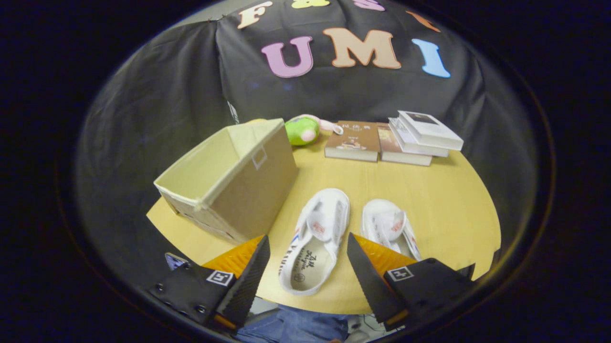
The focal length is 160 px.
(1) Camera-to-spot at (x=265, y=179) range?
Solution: 10.9 inches.
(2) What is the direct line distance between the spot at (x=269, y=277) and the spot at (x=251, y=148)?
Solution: 9.7 inches.
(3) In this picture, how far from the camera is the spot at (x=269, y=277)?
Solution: 8.1 inches.
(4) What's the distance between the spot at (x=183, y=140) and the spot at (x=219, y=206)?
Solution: 34.0 inches.
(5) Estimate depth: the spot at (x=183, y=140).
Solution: 26.8 inches.
